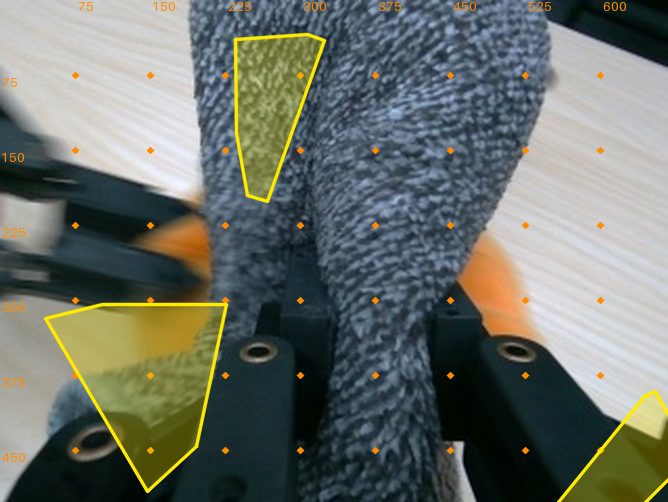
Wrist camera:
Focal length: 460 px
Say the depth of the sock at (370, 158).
Roughly 8.0 centimetres.

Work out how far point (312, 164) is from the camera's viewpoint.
The depth is 9.1 centimetres.

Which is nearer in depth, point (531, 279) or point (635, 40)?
point (531, 279)

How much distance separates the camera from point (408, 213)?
7.6 centimetres, roughly.

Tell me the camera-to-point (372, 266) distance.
7.5 centimetres or so.

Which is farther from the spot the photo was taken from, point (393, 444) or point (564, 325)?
Point (564, 325), it's more distant.

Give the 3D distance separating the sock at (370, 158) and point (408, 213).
About 1.3 centimetres apart.

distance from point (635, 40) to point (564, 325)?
Straight line: 126.0 centimetres.

